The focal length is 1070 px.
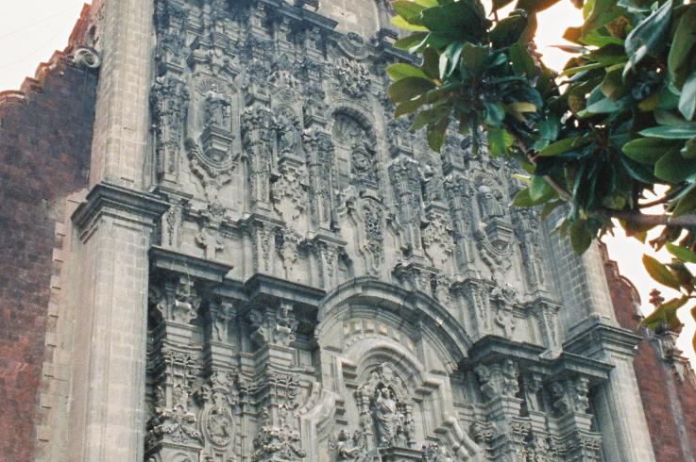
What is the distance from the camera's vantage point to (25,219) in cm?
1455

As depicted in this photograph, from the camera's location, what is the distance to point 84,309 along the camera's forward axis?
547 inches

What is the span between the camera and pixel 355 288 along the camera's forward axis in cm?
1695

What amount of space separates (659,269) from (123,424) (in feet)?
26.3

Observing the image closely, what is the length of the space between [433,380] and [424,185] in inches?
148

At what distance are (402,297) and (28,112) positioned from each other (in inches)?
258

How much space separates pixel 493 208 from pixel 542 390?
3.44 meters

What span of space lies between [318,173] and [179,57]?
299 cm

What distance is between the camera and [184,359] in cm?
1437

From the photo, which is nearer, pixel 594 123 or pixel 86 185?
pixel 594 123

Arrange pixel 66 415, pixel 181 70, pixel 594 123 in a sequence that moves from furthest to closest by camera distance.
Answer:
pixel 181 70 > pixel 66 415 > pixel 594 123

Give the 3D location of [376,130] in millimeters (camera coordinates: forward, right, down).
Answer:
(19451, 510, -1834)

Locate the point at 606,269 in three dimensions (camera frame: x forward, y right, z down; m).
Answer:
(21.11, 4.98, 0.72)

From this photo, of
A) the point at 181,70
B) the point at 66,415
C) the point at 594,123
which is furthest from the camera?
the point at 181,70

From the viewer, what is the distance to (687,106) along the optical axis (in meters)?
4.76

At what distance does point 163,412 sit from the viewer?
1382 centimetres

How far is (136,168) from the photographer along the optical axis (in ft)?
50.0

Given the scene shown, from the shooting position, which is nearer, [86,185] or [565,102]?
[565,102]

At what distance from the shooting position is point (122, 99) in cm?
1572

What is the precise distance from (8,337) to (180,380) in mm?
2295

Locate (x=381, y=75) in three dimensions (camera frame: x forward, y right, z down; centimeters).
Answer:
(2040, 63, -298)

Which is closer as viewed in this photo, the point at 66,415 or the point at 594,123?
the point at 594,123

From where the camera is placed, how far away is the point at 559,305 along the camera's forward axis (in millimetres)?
19977
